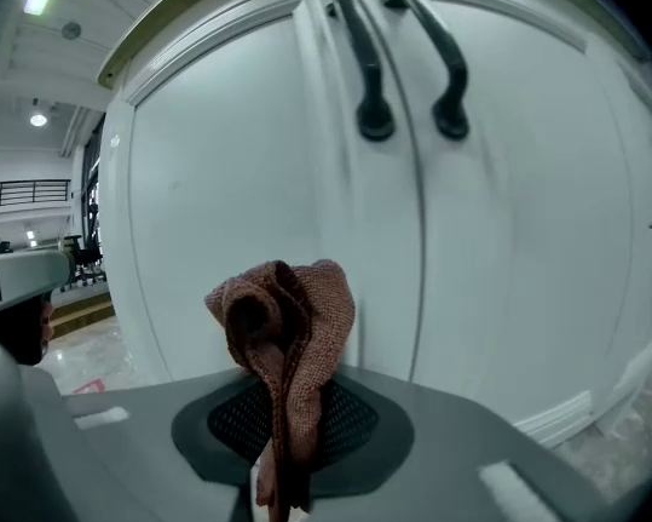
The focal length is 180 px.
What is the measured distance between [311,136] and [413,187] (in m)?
0.06

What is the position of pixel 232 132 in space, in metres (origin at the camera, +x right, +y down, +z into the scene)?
(-0.058, -0.085, 0.096)

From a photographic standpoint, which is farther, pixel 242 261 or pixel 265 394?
pixel 242 261

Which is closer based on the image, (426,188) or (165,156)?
(426,188)

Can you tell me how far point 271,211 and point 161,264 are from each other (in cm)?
11.8

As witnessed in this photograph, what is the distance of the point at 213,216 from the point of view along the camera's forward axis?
106mm

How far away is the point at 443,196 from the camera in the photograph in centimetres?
8.0

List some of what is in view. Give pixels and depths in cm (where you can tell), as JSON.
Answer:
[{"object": "white cabinet door", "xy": [231, 185], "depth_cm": 10.1}, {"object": "black handles", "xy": [371, 69]}]

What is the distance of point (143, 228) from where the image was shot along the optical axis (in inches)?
4.77

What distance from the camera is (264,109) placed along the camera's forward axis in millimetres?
91

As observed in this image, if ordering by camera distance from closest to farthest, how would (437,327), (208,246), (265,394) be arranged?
(265,394)
(437,327)
(208,246)

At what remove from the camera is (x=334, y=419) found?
2.68 inches

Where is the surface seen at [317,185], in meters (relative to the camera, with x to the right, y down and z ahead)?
(-0.004, -0.039, 0.092)

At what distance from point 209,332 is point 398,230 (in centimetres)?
15.0

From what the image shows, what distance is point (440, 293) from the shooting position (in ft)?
0.29

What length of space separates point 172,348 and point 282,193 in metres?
0.19

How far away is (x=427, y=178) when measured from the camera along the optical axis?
0.262 ft

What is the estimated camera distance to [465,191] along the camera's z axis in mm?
77
